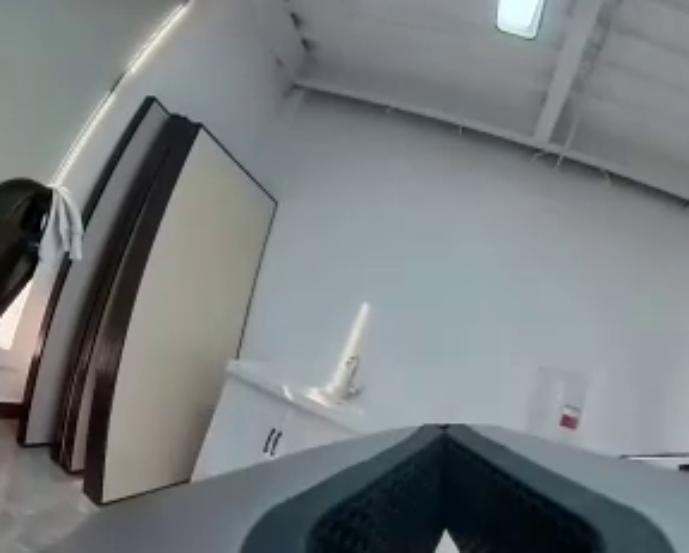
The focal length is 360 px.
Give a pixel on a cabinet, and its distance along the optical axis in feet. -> (278, 415), 5.9 feet
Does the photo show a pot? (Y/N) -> N.
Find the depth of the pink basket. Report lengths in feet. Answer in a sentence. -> I can't find the pink basket in this picture.
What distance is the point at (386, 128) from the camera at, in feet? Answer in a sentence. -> The z-distance from the camera to the point at (386, 128) is 8.7 feet.
